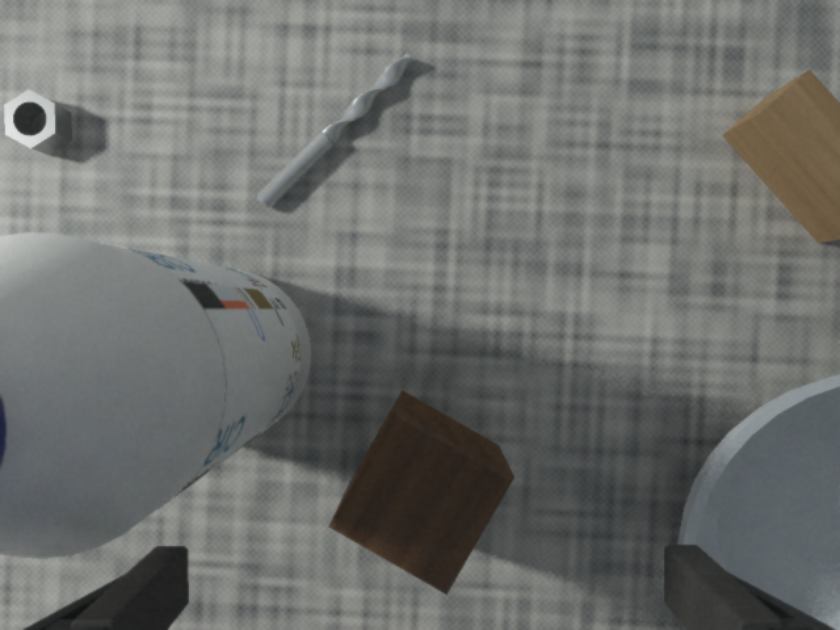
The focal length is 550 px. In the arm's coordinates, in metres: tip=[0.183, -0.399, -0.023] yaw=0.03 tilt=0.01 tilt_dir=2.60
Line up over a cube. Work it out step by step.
Cube: at (423, 492)
Spot straight below the gripper: (426, 517)
Error right in the image ≈ -0.001 m
Error up in the image ≈ 0.007 m
Image right, in the arm's axes = (cos(yaw), sin(yaw)) = (cos(0.03), sin(0.03)) = (1.000, 0.030)
Image up, in the arm's axes = (-sin(yaw), cos(yaw)) = (-0.030, 1.000)
Move = error right × image right + error up × image up = -0.001 × (1.000, 0.030) + 0.007 × (-0.030, 1.000) = (-0.001, 0.007) m
Target = tip + move = (0.183, -0.399) + (-0.001, 0.007) = (0.182, -0.392) m
Length of the move = √((-0.001)² + 0.007²) = 0.007 m
Already lined up (within 0.02 m)? 0.007 < 0.02, so yes
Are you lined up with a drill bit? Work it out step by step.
Drill bit: at (330, 135)
Spot straight below the gripper: (426, 517)
Error right in the image ≈ -0.031 m
Error up in the image ≈ 0.111 m
Image right, in the arm's axes = (cos(yaw), sin(yaw)) = (cos(0.03), sin(0.03)) = (1.000, 0.030)
Image up, in the arm's axes = (-sin(yaw), cos(yaw)) = (-0.030, 1.000)
Move = error right × image right + error up × image up = -0.031 × (1.000, 0.030) + 0.111 × (-0.030, 1.000) = (-0.034, 0.110) m
Target = tip + move = (0.183, -0.399) + (-0.034, 0.110) = (0.149, -0.289) m
Length of the move = √((-0.034)² + 0.110²) = 0.115 m
Lined up (within 0.02 m)? 0.115 ≥ 0.02, so no
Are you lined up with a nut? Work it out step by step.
Nut: at (25, 118)
Spot straight below the gripper: (426, 517)
Error right in the image ≈ -0.130 m
Error up in the image ≈ 0.118 m
Image right, in the arm's axes = (cos(yaw), sin(yaw)) = (cos(0.03), sin(0.03)) = (1.000, 0.030)
Image up, in the arm's axes = (-sin(yaw), cos(yaw)) = (-0.030, 1.000)
Move = error right × image right + error up × image up = -0.130 × (1.000, 0.030) + 0.118 × (-0.030, 1.000) = (-0.134, 0.114) m
Target = tip + move = (0.183, -0.399) + (-0.134, 0.114) = (0.049, -0.285) m
Length of the move = √((-0.134)² + 0.114²) = 0.176 m
Lined up (within 0.02 m)? 0.176 ≥ 0.02, so no
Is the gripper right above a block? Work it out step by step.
Block: at (797, 151)
Spot straight below the gripper: (426, 517)
Error right in the image ≈ 0.106 m
Error up in the image ≈ 0.100 m
Image right, in the arm's axes = (cos(yaw), sin(yaw)) = (cos(0.03), sin(0.03)) = (1.000, 0.030)
Image up, in the arm's axes = (-sin(yaw), cos(yaw)) = (-0.030, 1.000)
Move = error right × image right + error up × image up = 0.106 × (1.000, 0.030) + 0.100 × (-0.030, 1.000) = (0.103, 0.103) m
Target = tip + move = (0.183, -0.399) + (0.103, 0.103) = (0.286, -0.296) m
Length of the move = √(0.103² + 0.103²) = 0.146 m
Lined up (within 0.02 m)? 0.146 ≥ 0.02, so no
